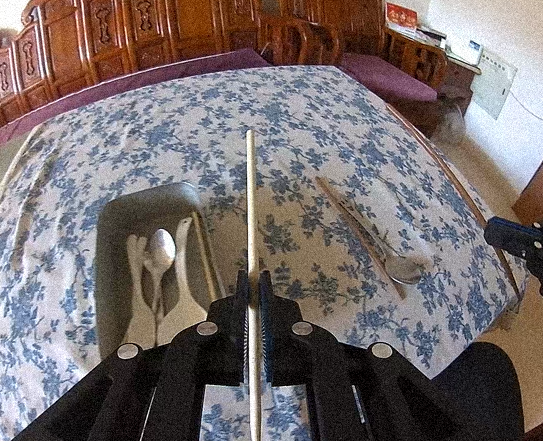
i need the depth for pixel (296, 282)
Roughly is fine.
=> 271 mm or so.
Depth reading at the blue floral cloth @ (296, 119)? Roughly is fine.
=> Maybe 474 mm.
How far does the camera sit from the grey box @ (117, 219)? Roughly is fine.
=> Depth: 271 mm.
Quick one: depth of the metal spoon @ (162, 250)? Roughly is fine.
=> Close to 247 mm.
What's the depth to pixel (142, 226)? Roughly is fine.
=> About 295 mm from the camera.
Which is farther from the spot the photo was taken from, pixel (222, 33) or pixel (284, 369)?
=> Pixel (222, 33), I'd say.
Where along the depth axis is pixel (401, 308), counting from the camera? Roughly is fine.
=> About 253 mm.
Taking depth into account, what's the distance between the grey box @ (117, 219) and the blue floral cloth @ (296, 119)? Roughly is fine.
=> About 369 mm apart.
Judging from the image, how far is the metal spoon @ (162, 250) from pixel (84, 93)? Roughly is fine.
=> Around 1185 mm, point to point.
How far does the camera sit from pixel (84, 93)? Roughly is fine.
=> Close to 870 mm.
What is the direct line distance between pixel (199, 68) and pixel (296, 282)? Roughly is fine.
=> Just about 1048 mm.
